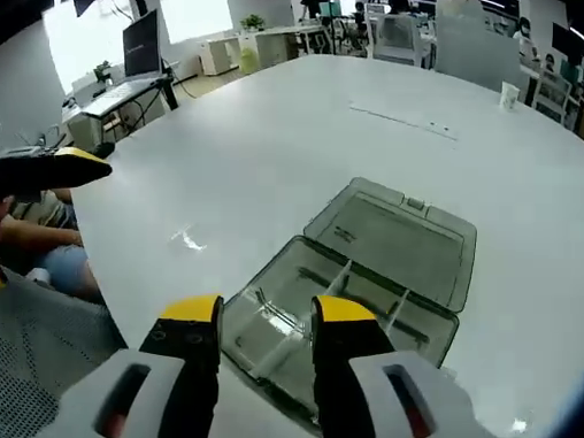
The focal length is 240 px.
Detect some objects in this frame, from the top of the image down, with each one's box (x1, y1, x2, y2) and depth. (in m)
1. black monitor: [123, 10, 161, 77], 0.680 m
2. green potted plant: [240, 14, 264, 31], 3.674 m
3. white office chair: [372, 15, 423, 68], 1.499 m
4. white cabinet: [239, 33, 289, 69], 3.644 m
5. white cabinet: [199, 39, 237, 76], 4.097 m
6. transparent plastic compartment box: [222, 178, 476, 427], 0.213 m

